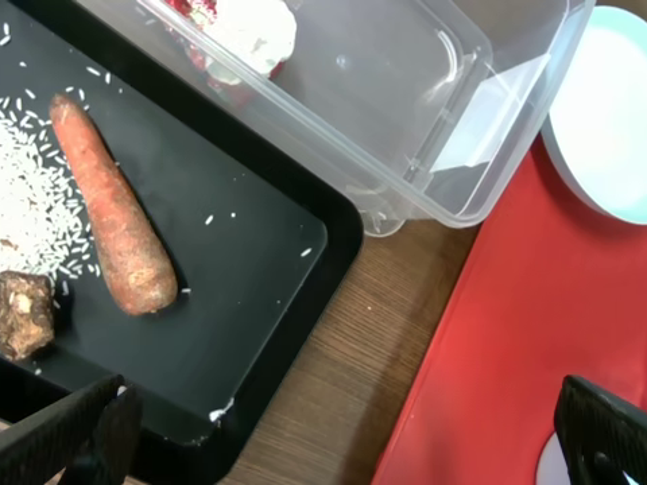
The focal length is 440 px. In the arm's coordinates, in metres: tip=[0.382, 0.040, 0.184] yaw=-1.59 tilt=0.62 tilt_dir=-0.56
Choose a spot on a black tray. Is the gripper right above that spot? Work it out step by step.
Black tray: at (254, 284)
Where the gripper would land: (239, 314)
Gap right in the picture: about 0.009 m
Gap up in the picture: about 0.018 m
Picture right, in the arm's axes = (cos(yaw), sin(yaw)) = (cos(-1.59), sin(-1.59)) = (-0.019, -1.000)
Picture up, in the arm's axes = (-sin(yaw), cos(yaw)) = (1.000, -0.019)
Move = gap right * picture right + gap up * picture up = 0.009 * (-0.019, -1.000) + 0.018 * (1.000, -0.019) = (0.018, -0.009) m
New position = tip + move = (0.382, 0.040) + (0.018, -0.009) = (0.400, 0.031) m
Length of the move = sqrt(0.018^2 + (-0.009)^2) = 0.02012 m
Lined up (within 0.02 m)? 0.02012 >= 0.02, so no
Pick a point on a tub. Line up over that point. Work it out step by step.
Tub: at (454, 123)
Where the gripper would land: (239, 314)
Gap right in the picture: about 0.146 m
Gap up in the picture: about 0.136 m
Picture right, in the arm's axes = (cos(yaw), sin(yaw)) = (cos(-1.59), sin(-1.59)) = (-0.019, -1.000)
Picture up, in the arm's axes = (-sin(yaw), cos(yaw)) = (1.000, -0.019)
Move = gap right * picture right + gap up * picture up = 0.146 * (-0.019, -1.000) + 0.136 * (1.000, -0.019) = (0.133, -0.149) m
New position = tip + move = (0.382, 0.040) + (0.133, -0.149) = (0.515, -0.109) m
Length of the move = sqrt(0.133^2 + (-0.149)^2) = 0.200 m
Lined up before the move (within 0.02 m)? 0.200 >= 0.02, so no
